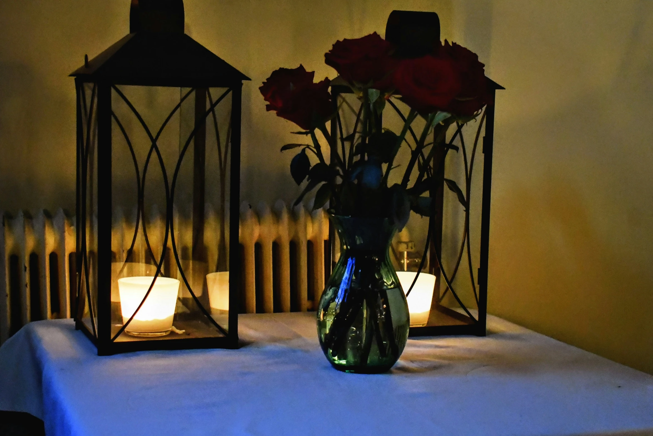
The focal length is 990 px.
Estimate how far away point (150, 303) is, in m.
1.31
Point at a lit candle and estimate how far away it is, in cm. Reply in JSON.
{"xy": [151, 306], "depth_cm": 130.9}
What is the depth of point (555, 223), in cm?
156.9
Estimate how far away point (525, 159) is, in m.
1.64
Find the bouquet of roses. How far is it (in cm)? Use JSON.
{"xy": [369, 140], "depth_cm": 120.0}
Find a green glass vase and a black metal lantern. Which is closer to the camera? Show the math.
Green glass vase: pixel (363, 300), depth ≈ 121.4 cm
Black metal lantern: pixel (458, 204), depth ≈ 141.7 cm
Compare the depths: 121.4 < 141.7
Closer to the camera: green glass vase
